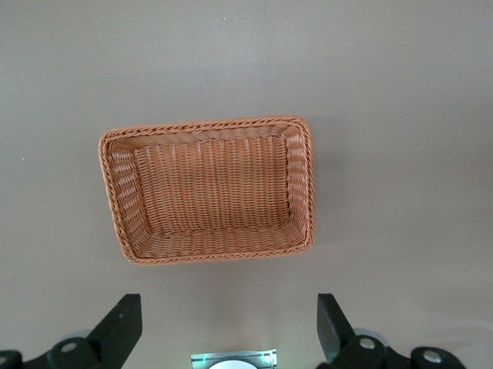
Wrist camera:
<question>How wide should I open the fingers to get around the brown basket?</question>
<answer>23.7cm</answer>
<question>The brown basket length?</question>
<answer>33.8cm</answer>
